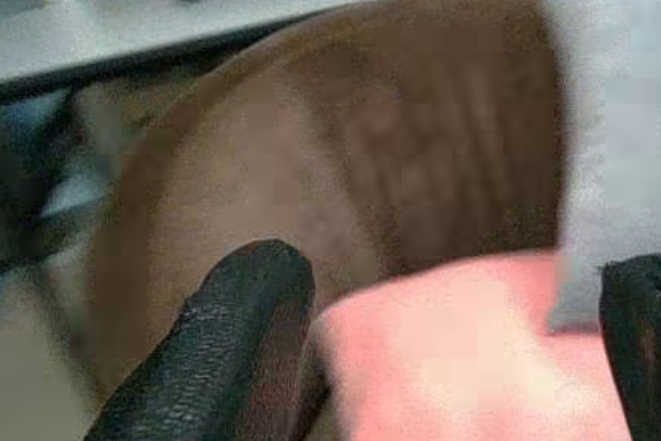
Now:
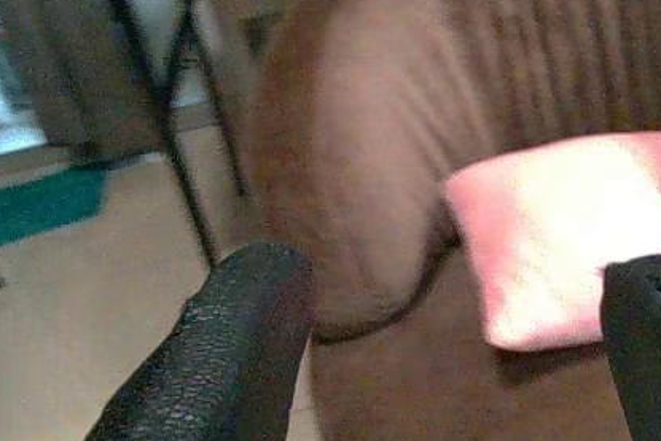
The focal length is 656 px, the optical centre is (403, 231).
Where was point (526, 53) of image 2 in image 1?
[400, 172]
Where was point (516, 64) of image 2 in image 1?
[390, 184]
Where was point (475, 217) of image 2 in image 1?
[346, 360]
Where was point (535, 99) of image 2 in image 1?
[417, 215]
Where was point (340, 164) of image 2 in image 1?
hidden
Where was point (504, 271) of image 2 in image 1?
[369, 431]
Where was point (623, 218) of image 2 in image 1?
[499, 361]
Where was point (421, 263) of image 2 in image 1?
[294, 408]
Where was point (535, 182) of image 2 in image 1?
[408, 319]
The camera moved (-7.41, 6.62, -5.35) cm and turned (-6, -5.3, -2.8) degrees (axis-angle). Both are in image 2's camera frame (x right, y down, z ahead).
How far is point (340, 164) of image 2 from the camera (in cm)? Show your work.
Same point in image 1: hidden, so can't triangulate
Depth ≈ 64.4 cm
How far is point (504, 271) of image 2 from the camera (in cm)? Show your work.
Same point in image 1: (369, 431)
Lens distortion: small
Corrected for the turn = (369, 431) rotated by (6, 5.3, 2.8) degrees = (422, 357)
Parallax in y = 357 - 271 = 86 px
Pixels from centre = 357 - 231 = 126 px
Depth = (focal length · move down - pixels from centre · move ahead) / parallax = (656 · 6.62 - 126 · (-5.35)) / 86 = (4342.72 - (-674.1)) / 86 = 5016.82 / 86 = 58.3 cm
